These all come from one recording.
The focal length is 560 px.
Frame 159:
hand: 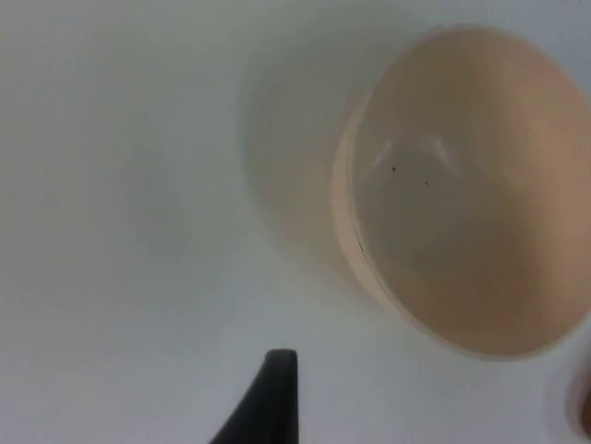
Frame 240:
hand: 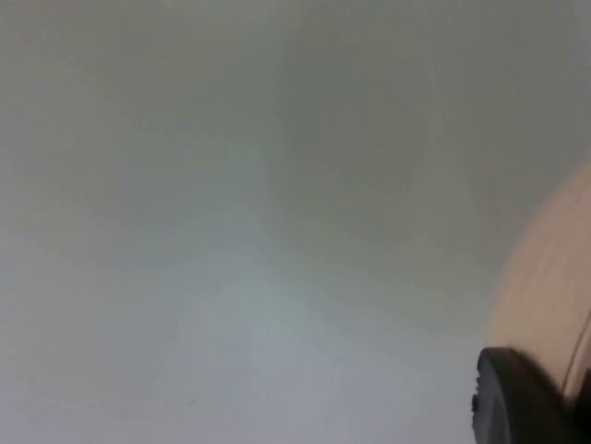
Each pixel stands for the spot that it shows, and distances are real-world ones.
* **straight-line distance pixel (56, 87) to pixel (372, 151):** 10.7cm.
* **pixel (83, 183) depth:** 18.0cm.
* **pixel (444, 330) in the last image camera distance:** 23.2cm.
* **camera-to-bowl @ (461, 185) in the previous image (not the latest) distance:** 31.9cm.
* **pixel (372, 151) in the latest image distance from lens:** 20.8cm.
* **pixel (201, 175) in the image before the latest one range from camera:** 26.9cm.
